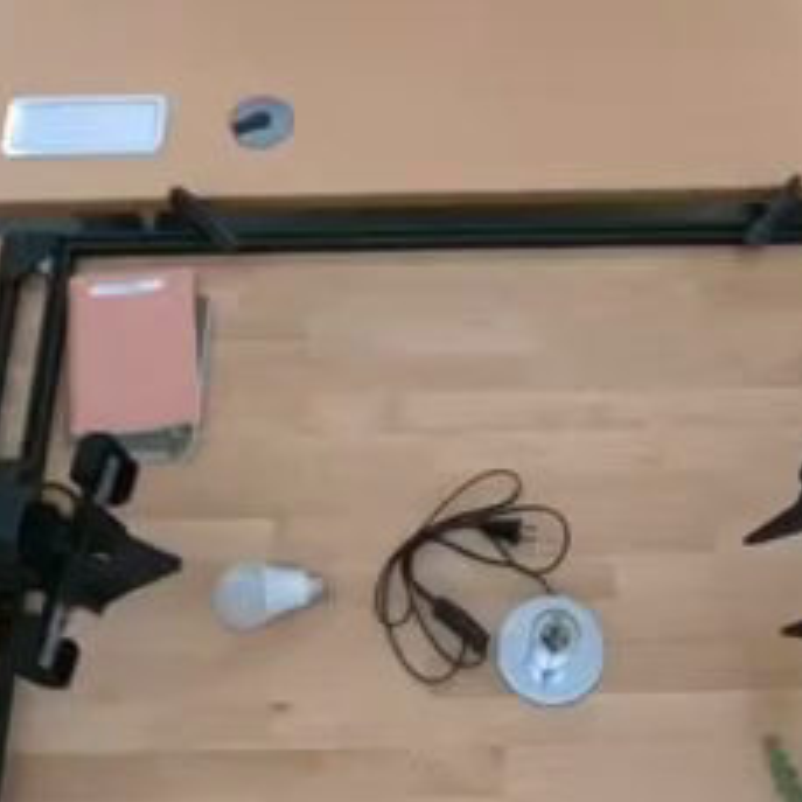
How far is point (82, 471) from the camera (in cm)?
83.1
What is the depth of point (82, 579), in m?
0.792
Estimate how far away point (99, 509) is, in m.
0.821
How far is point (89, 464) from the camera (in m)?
0.833
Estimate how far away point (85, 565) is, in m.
0.797
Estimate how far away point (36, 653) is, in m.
0.784
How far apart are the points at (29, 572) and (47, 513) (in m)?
0.047
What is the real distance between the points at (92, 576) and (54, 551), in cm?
5.0
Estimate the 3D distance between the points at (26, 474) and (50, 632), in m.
0.113
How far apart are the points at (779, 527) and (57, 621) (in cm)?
54.4
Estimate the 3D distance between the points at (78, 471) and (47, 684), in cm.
15.5
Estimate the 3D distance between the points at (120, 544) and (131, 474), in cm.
9.3
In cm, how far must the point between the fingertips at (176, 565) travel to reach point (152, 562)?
1.7
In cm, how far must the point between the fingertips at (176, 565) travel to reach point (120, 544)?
4.4
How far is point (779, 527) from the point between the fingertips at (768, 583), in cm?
4.6
